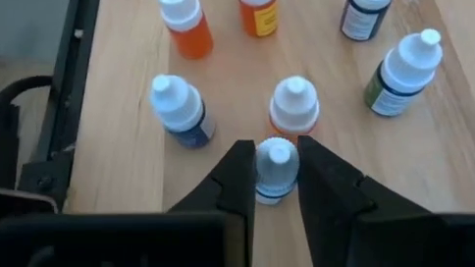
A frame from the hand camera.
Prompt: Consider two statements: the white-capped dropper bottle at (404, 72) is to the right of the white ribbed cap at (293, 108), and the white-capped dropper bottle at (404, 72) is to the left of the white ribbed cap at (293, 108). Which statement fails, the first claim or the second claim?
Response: the second claim

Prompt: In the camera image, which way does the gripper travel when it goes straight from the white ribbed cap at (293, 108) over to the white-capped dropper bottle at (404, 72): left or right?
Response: right

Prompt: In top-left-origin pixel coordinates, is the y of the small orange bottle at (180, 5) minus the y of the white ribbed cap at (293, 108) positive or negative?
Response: negative

